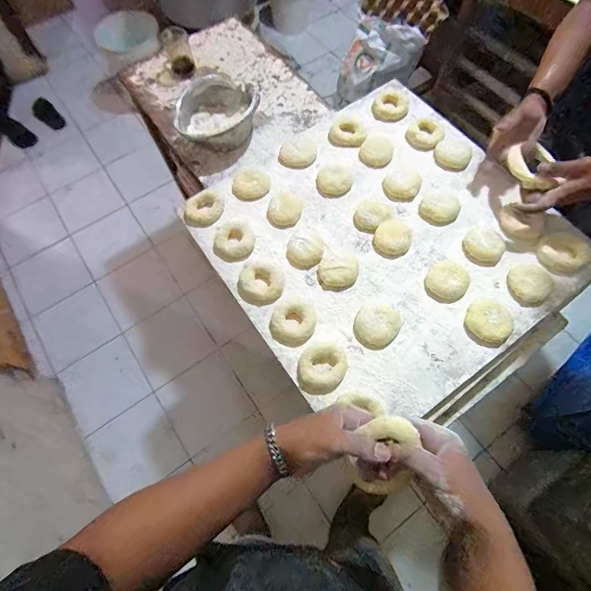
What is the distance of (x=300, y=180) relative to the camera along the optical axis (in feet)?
2.409

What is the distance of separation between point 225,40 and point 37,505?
1475 mm

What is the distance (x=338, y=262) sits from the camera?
24.97 inches

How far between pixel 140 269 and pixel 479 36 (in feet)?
6.018

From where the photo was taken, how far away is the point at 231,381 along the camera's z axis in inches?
62.07

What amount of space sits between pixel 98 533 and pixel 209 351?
1223 millimetres

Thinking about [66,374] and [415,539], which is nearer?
[415,539]

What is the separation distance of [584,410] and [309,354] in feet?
3.241

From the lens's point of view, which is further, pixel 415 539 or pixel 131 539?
pixel 415 539

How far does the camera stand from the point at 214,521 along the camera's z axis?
0.390 m

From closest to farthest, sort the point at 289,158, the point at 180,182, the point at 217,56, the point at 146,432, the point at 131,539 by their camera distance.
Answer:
the point at 131,539, the point at 289,158, the point at 217,56, the point at 180,182, the point at 146,432

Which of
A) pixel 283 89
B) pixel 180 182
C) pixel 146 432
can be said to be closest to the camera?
pixel 283 89

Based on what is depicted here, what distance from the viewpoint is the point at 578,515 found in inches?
34.08

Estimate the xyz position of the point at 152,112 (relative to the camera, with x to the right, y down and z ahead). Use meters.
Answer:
(-0.375, -0.478, 0.939)

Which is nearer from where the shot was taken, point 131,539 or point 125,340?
point 131,539

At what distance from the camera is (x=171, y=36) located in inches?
38.82

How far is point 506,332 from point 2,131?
2795 mm

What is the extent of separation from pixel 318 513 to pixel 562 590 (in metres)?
0.693

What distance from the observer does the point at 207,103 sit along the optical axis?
88.5 cm

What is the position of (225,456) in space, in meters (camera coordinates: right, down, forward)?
(-0.080, 0.183, 0.405)

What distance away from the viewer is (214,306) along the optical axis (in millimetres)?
1642

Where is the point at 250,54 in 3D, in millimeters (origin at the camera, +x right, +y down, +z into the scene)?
(-133, -716, 1065)

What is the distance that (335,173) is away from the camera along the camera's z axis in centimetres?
73.0
